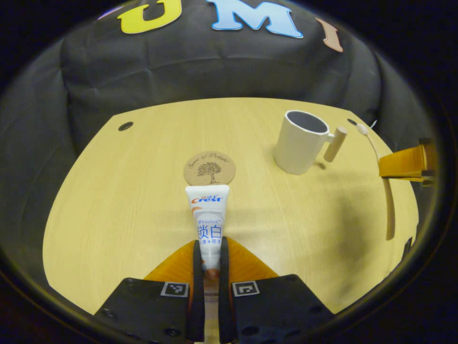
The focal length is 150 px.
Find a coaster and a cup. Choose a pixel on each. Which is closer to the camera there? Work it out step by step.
Coaster: at (210, 166), depth ≈ 27.2 cm
Cup: at (306, 134), depth ≈ 18.2 cm
Comparison: 18.2 < 27.2
Closer: cup
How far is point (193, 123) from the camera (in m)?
0.399
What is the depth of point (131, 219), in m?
0.211
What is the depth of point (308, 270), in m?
0.133
